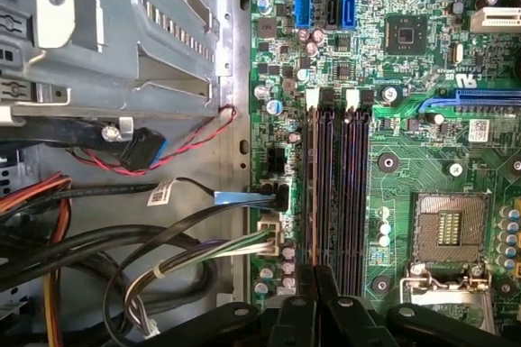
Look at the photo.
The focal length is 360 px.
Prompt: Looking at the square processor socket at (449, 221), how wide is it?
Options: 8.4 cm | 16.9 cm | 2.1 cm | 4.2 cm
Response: 4.2 cm

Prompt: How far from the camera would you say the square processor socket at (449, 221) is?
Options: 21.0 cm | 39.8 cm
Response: 21.0 cm

